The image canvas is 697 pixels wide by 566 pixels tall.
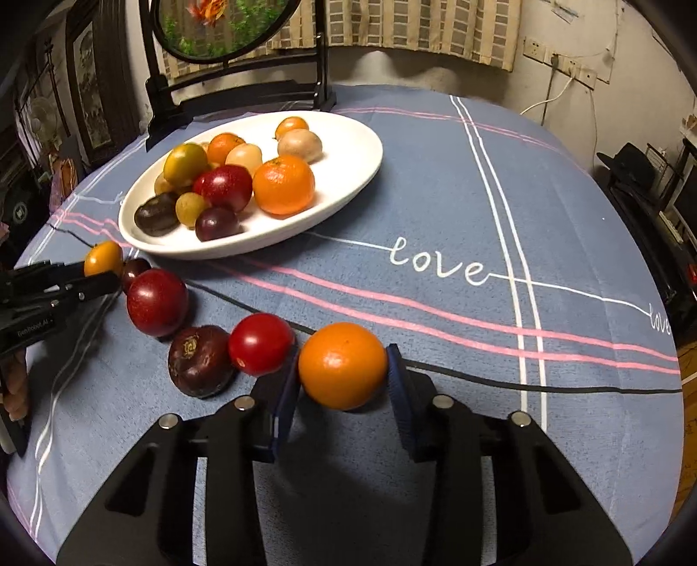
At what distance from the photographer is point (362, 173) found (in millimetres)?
190

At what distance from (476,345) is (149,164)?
46.6cm

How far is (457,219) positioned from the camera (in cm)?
18.6

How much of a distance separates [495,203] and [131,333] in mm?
301

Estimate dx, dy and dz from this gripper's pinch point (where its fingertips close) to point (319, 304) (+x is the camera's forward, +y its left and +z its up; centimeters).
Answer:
(2.2, 1.6, 2.5)

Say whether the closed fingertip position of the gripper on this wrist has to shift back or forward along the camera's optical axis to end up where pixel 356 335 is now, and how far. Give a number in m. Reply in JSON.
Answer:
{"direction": "back", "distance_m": 0.023}

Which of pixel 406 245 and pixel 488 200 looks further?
pixel 488 200

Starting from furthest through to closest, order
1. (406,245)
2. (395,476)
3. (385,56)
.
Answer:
(385,56), (406,245), (395,476)

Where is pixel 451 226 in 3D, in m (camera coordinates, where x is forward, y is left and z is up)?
(0.181, -0.077, 0.042)

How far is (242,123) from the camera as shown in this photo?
282mm

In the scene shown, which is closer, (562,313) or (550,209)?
(562,313)

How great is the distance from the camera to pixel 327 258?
172 millimetres

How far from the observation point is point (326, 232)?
0.612 ft

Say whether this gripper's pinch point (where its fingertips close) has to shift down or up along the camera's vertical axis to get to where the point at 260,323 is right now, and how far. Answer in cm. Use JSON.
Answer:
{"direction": "up", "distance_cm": 1.9}

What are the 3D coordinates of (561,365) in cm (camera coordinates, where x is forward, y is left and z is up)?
(11.0, -12.3, -4.7)

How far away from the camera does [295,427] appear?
112mm

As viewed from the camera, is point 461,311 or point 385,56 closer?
point 461,311

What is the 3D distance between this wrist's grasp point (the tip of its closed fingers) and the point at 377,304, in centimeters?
3.6

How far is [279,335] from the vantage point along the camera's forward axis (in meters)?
0.116

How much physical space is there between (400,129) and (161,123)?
46.4 cm

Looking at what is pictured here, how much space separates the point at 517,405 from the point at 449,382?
4.0 centimetres

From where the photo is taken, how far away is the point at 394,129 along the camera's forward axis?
289mm

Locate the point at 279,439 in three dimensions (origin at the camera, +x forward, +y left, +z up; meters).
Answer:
(0.068, 0.019, -0.046)

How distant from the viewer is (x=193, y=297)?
0.158 meters

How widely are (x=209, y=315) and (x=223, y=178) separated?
9.5 cm

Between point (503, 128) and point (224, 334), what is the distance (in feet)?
1.439

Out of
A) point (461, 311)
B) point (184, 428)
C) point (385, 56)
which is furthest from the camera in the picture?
point (385, 56)
